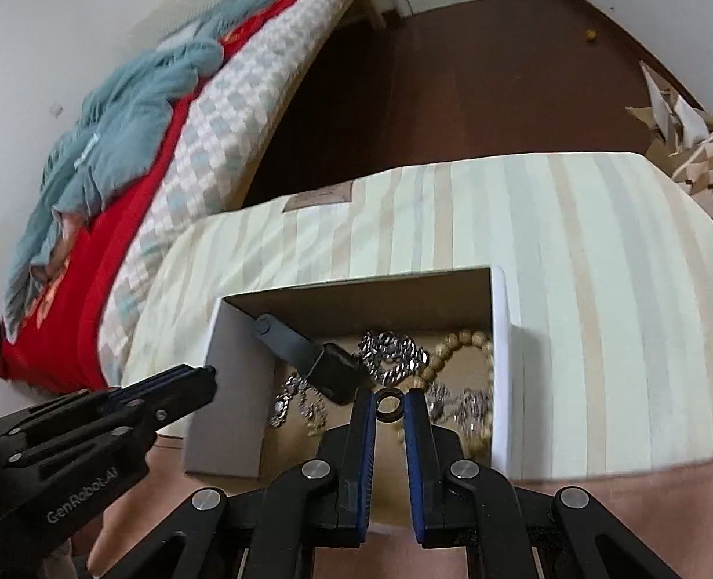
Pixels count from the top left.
Q: From the camera's point of view, which is nearer: pixel (x=122, y=104) or pixel (x=171, y=219)?
A: pixel (x=171, y=219)
Q: Depth-wise, how much farther is pixel (x=411, y=71) than pixel (x=542, y=192)? I need it in cm.
A: 100.6
Q: Who is nearer to the camera, pixel (x=469, y=69) or pixel (x=195, y=316)?
A: pixel (x=195, y=316)
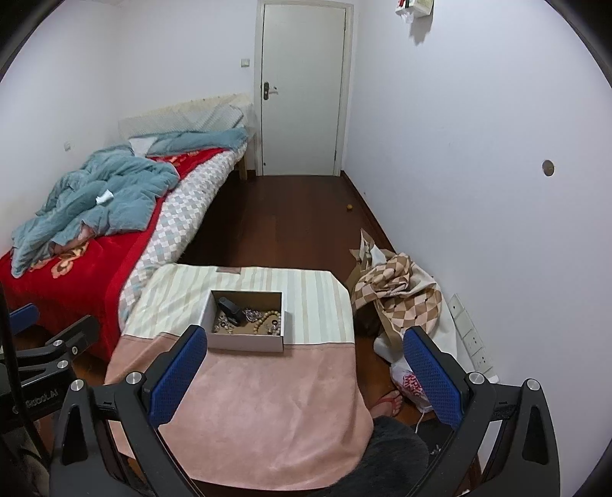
Q: From the camera's point of view, which is nearer: pixel (x=386, y=207) or pixel (x=314, y=153)?
A: pixel (x=386, y=207)
Q: Depth-wise, how much farther is pixel (x=169, y=172) than pixel (x=348, y=306)? I need it in cm.
A: 40.5
Q: Who is nearer to the camera, pixel (x=391, y=255) or pixel (x=369, y=178)?
A: pixel (x=391, y=255)
